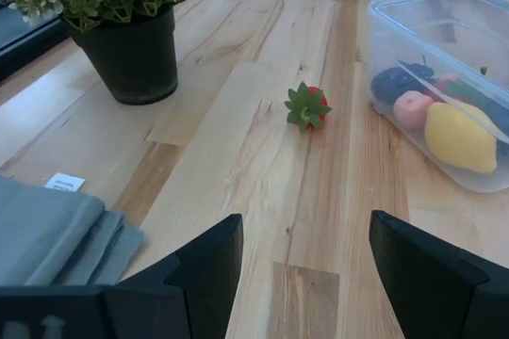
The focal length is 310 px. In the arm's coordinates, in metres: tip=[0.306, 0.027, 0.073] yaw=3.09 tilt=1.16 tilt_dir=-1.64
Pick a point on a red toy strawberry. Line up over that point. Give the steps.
Red toy strawberry: pixel (307, 104)
Where the gripper would land: (290, 314)
Gap right in the picture ~ 0.018 m
Gap up in the picture ~ 0.157 m
Picture right, in the arm's axes = (cos(yaw), sin(yaw)) = (cos(3.09), sin(3.09)) = (-0.999, 0.052)
Picture up, in the arm's axes = (-sin(yaw), cos(yaw)) = (-0.052, -0.999)
Move = gap right * picture right + gap up * picture up = 0.018 * (-0.999, 0.052) + 0.157 * (-0.052, -0.999) = (-0.026, -0.156) m
Target = tip + move = (0.306, 0.027) + (-0.026, -0.156) = (0.280, -0.129) m
Distance to move = sqrt((-0.026)**2 + (-0.156)**2) = 0.158 m
Lined up before moving (within 0.02 m)? 0.158 >= 0.02, so no
